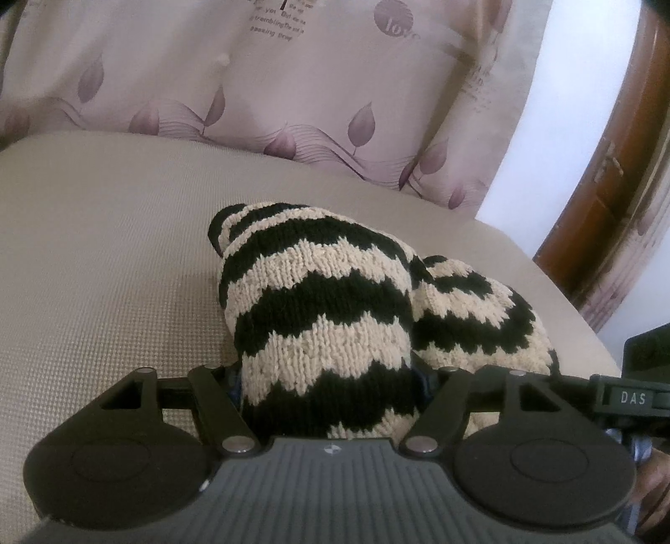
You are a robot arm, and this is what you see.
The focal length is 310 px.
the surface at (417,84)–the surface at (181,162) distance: 44.1 cm
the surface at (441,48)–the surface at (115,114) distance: 60.4 cm
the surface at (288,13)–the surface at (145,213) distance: 37.7 cm
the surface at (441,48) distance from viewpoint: 46.2 cm
